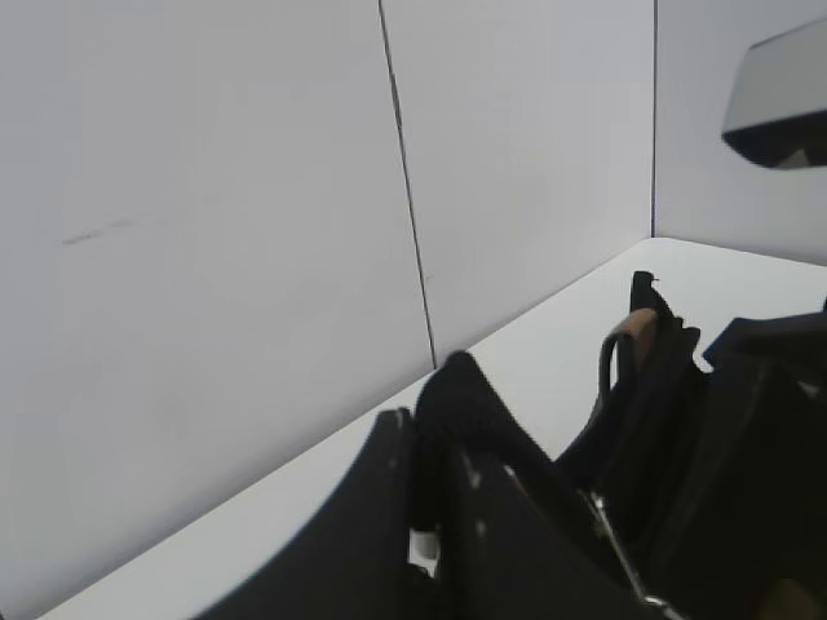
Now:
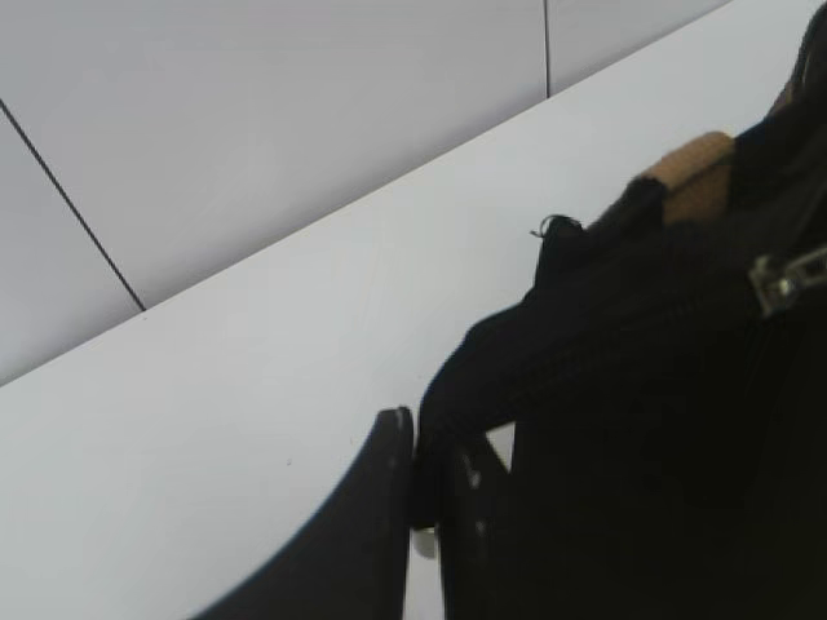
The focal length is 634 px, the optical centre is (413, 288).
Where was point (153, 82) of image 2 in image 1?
[51, 394]
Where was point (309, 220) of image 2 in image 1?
[201, 510]
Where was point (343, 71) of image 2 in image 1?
[240, 367]
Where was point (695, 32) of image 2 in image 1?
[549, 315]
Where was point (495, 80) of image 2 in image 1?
[382, 362]
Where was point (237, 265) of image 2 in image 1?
[119, 570]
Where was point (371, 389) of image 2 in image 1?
out of view
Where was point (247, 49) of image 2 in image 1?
[148, 357]
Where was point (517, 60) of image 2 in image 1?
[401, 344]
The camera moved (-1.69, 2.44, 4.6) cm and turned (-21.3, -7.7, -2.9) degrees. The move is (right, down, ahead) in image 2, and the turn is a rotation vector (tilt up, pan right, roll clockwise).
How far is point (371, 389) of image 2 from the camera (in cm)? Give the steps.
Match in image 1: out of view, so can't triangulate
Depth by eye ≈ 36.1 cm
